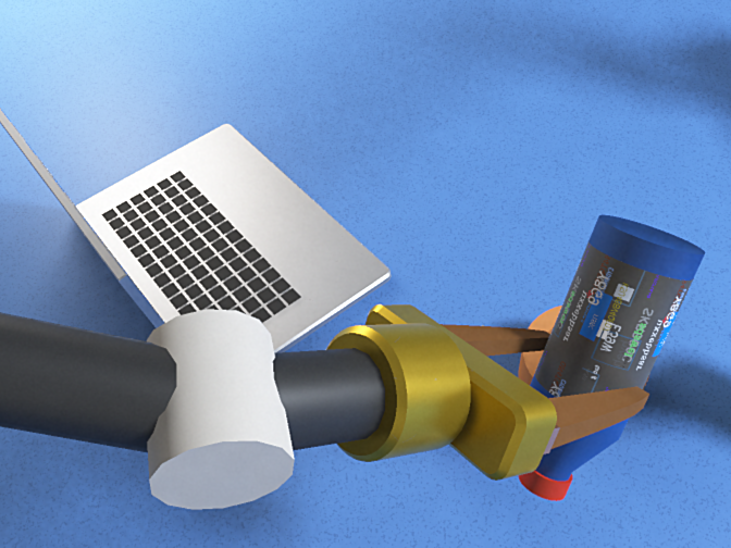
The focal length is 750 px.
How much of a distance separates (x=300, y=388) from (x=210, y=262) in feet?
1.849

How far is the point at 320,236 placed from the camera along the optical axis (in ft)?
2.769

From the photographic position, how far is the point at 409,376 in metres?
0.314

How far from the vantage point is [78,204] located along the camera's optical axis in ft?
2.970

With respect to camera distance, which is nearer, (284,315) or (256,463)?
(256,463)

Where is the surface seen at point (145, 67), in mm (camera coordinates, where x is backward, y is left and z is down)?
(-1092, 323, -303)

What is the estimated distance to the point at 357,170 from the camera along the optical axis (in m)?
0.924

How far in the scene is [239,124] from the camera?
99.5cm

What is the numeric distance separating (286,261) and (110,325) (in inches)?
7.97

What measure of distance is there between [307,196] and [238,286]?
14.7 centimetres

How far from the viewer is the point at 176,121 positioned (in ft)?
3.313

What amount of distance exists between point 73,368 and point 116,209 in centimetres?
67.9

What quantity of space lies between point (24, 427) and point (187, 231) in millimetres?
617

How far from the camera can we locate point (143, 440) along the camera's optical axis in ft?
0.870

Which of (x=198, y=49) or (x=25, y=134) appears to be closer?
(x=25, y=134)

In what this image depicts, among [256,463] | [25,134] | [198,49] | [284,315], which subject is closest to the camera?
[256,463]

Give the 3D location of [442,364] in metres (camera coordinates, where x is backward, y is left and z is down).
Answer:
(-0.329, -0.033, 0.039)

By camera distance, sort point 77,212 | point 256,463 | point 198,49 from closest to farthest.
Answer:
point 256,463 → point 77,212 → point 198,49

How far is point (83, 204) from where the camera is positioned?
0.905 m

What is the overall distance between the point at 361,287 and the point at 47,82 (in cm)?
62.6

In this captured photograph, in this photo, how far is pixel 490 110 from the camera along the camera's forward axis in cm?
97.4

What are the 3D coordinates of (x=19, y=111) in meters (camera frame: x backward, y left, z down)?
(-1.051, 0.494, -0.232)

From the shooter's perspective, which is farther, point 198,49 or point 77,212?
point 198,49
